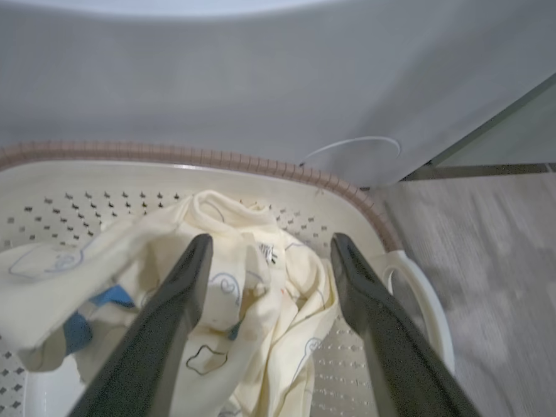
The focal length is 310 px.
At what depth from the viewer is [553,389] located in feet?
1.294

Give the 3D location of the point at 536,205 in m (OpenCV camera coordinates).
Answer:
(0.453, -0.006, 0.534)

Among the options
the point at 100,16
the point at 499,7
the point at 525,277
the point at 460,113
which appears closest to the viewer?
the point at 100,16

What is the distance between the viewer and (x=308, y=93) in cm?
18.9

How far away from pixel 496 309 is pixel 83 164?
49.3 centimetres

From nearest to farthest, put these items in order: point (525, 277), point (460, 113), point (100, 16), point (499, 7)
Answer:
1. point (100, 16)
2. point (499, 7)
3. point (460, 113)
4. point (525, 277)

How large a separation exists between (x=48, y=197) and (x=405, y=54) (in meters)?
0.230

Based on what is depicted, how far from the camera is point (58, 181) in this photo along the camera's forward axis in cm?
18.4

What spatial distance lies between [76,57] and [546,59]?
284 millimetres

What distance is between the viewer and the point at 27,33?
0.116 metres

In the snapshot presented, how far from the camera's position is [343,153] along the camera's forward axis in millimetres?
290

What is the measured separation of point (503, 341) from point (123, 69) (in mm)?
501

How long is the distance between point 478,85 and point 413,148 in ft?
0.323

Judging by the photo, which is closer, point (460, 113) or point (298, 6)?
point (298, 6)

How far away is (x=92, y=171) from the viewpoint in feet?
0.610

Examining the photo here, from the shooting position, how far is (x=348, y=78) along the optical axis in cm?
18.2

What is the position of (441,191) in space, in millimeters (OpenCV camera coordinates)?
(245, -25, 462)

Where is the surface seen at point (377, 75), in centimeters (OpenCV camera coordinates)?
(6.0, -8.1, 18.4)

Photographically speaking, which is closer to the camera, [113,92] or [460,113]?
[113,92]

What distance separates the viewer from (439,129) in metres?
0.278

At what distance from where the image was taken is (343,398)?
0.609 ft

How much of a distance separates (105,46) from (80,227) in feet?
0.404

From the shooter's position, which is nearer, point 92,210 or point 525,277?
point 92,210
